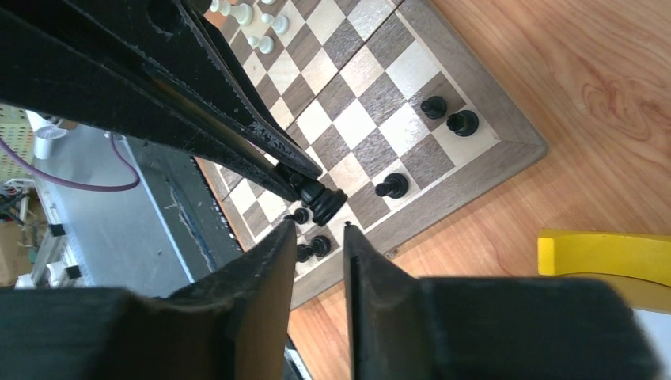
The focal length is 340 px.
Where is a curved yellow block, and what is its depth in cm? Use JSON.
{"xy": [630, 255], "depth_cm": 19.9}
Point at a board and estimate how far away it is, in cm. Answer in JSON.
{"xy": [366, 55], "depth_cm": 26.5}
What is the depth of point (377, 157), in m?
0.271
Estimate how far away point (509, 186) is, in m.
0.241
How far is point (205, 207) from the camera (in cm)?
45.3
